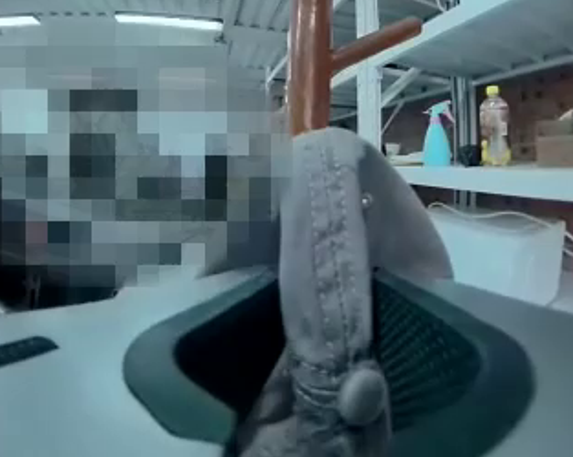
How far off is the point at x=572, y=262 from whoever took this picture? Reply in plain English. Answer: Approximately 76.8 cm.
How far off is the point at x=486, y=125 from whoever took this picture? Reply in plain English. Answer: Approximately 53.1 cm.
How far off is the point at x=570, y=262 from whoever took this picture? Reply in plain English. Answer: Approximately 77.4 cm.
